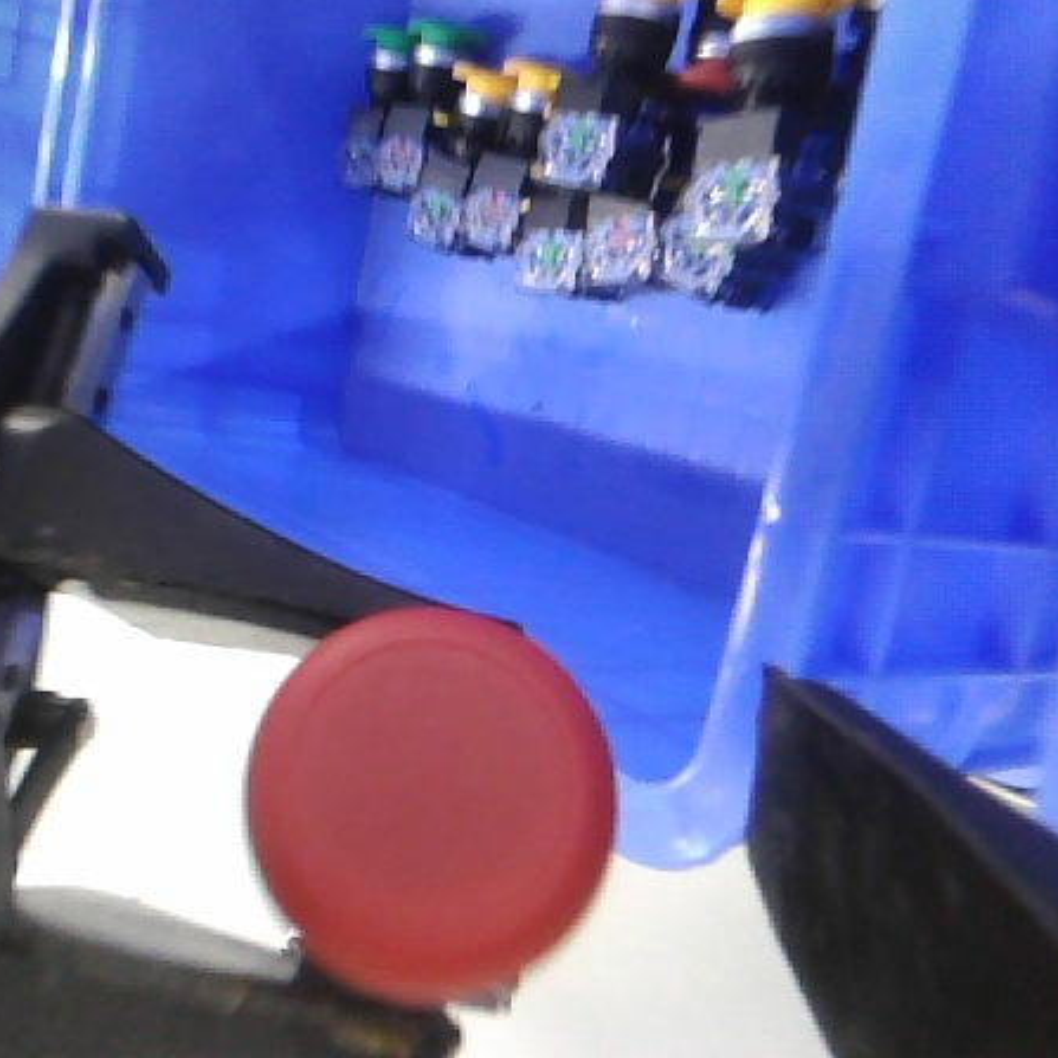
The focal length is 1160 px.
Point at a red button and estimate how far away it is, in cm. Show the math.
Pixel: (436, 784)
Opposite edges: (345, 628), (518, 973)
Span in the image = √((518 - 345)² + (973 - 628)²) = 386 px
True span ≈ 3.7 cm
Depth = focal length × true span / span in the image = 1160 × 3.7 / 386 = 11.1 cm
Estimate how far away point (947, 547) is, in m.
0.197
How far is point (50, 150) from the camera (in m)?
0.514
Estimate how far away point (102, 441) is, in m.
0.159
